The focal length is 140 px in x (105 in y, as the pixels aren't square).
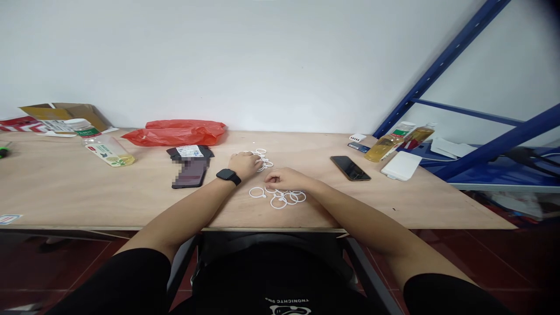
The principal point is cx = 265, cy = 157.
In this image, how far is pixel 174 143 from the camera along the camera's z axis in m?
0.56

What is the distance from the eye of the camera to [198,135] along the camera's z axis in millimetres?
571

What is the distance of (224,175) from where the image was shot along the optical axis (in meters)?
0.36

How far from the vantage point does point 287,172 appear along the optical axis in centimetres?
37.3

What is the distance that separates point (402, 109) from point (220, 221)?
3.152 feet

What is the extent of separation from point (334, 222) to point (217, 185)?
30.3cm

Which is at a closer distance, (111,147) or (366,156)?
(111,147)

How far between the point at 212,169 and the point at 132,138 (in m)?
0.41

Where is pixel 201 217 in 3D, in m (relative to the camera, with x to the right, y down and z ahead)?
(-0.134, 0.169, 0.285)

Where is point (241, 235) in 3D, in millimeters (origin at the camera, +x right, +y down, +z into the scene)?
(-71, 322, 413)

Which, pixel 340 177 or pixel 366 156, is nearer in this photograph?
pixel 340 177

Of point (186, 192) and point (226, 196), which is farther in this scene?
point (186, 192)

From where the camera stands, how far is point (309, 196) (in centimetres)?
37.7

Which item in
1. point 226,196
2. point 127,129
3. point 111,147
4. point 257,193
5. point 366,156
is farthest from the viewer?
point 127,129

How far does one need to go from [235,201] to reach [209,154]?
28.5 centimetres

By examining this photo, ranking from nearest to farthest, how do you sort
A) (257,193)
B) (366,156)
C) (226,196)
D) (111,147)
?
(226,196), (257,193), (111,147), (366,156)

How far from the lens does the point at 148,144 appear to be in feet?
1.90

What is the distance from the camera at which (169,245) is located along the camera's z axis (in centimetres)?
23.5

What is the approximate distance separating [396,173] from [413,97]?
47.2cm

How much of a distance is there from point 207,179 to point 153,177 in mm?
179

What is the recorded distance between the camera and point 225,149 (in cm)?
58.1

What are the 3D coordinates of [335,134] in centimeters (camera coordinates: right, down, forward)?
(39.2, -15.8, 75.1)

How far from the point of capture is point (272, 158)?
21.26 inches
